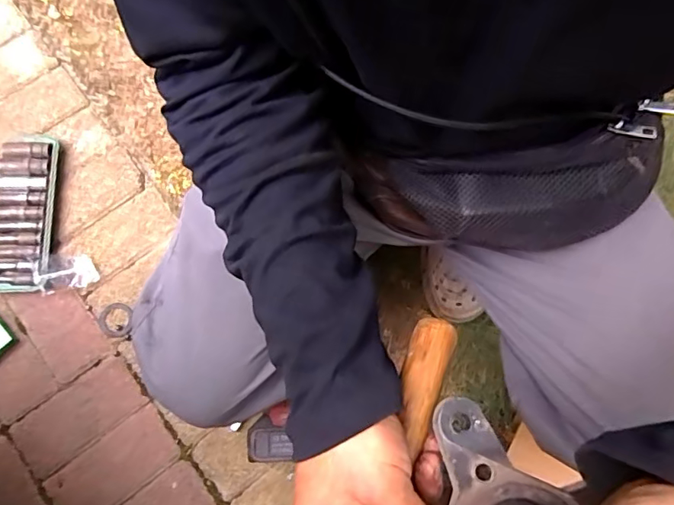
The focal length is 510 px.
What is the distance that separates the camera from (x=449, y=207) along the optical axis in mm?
436

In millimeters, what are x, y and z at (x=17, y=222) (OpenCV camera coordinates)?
(-521, -48, 808)

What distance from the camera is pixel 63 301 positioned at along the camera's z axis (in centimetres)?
80.5

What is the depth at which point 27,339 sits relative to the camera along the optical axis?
783 millimetres

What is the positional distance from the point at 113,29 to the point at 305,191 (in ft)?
2.872

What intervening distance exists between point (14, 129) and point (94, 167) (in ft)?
0.545

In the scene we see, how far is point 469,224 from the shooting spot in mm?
440

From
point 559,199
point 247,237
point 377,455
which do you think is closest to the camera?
point 377,455

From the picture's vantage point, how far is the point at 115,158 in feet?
2.889

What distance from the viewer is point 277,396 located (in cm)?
58.7

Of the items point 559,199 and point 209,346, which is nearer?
point 559,199

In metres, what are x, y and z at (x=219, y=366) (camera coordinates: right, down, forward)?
(-0.123, 0.119, 0.518)

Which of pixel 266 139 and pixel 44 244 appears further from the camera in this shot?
pixel 44 244

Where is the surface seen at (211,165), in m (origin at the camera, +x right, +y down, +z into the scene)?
(-0.085, -0.058, 0.340)

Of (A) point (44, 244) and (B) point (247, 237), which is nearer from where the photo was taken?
(B) point (247, 237)

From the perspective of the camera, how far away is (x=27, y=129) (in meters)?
0.883

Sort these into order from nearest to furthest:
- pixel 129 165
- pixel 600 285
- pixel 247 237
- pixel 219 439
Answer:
pixel 247 237
pixel 600 285
pixel 219 439
pixel 129 165

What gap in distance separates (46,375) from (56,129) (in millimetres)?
427

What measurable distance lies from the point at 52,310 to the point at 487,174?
710 mm

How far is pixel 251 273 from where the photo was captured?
316mm

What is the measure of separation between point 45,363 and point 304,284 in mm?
667

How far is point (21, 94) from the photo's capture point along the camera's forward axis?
2.981ft

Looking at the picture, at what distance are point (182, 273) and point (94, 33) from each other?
71.5cm
